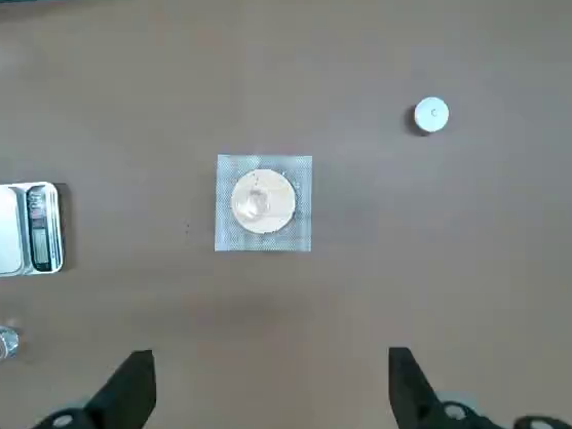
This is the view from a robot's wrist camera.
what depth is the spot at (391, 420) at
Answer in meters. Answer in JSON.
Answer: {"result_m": 0.644}
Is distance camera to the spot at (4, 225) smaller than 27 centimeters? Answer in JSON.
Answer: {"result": false}
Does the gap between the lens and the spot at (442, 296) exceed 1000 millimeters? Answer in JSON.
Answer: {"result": false}
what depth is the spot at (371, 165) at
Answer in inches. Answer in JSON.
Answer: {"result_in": 24.9}
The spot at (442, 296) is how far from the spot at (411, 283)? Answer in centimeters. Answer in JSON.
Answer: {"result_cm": 5.3}
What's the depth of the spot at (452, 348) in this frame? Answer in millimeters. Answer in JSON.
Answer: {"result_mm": 634}
